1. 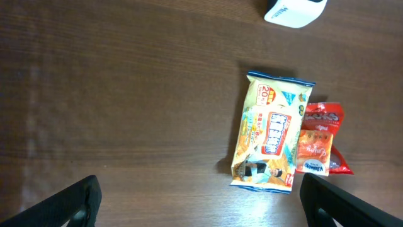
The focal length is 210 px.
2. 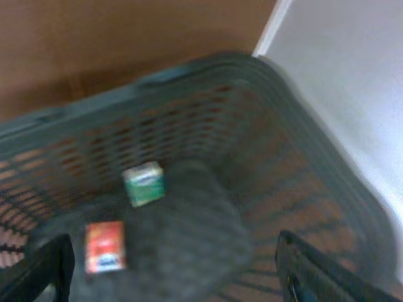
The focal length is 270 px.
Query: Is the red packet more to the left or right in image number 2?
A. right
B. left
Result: B
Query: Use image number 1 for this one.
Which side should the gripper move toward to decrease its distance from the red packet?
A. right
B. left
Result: A
